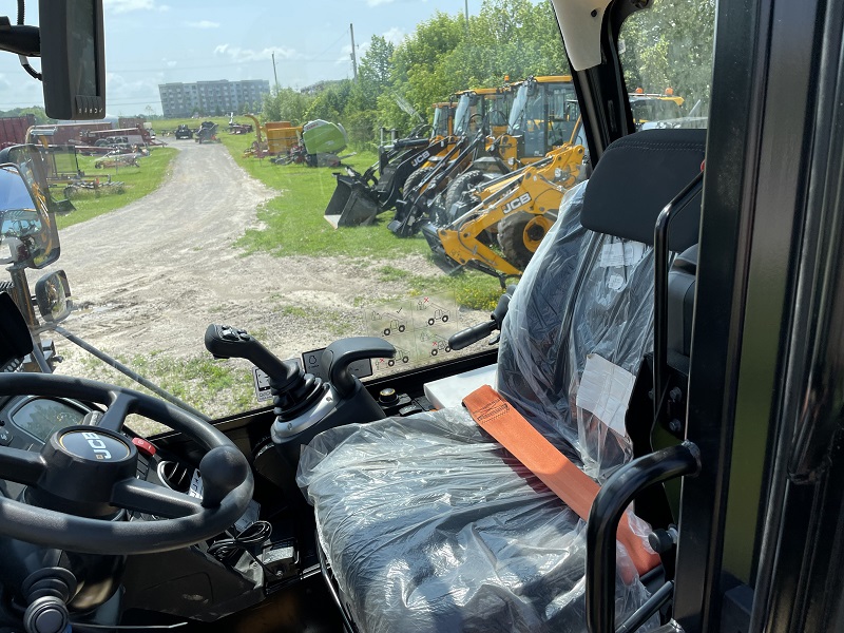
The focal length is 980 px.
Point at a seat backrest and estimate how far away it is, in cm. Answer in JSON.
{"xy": [596, 298], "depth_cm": 187.3}
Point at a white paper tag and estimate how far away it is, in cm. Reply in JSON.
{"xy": [606, 391], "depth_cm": 177.3}
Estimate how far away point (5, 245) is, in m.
1.943
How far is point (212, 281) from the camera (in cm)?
221.0
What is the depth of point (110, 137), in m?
2.020
